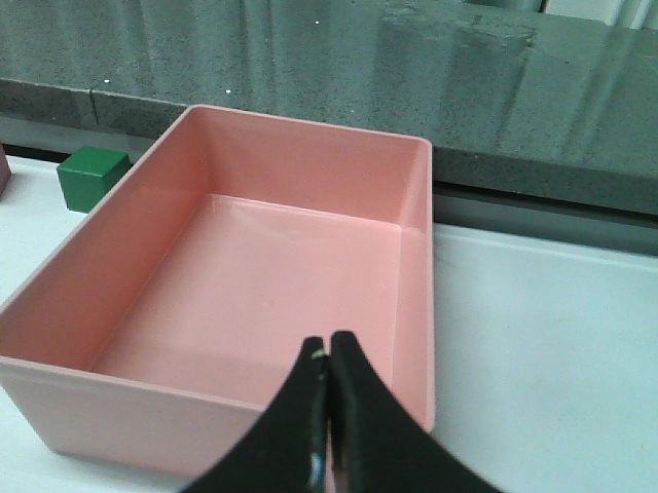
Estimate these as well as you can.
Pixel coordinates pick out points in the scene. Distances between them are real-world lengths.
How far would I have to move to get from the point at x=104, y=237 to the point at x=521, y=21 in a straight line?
It comes to 81.0 centimetres.
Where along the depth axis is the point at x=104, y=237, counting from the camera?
I'd estimate 36.7 centimetres.
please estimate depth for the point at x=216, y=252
48.0 centimetres from the camera.
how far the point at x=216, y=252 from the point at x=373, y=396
Roughly 41.2 centimetres in a straight line.
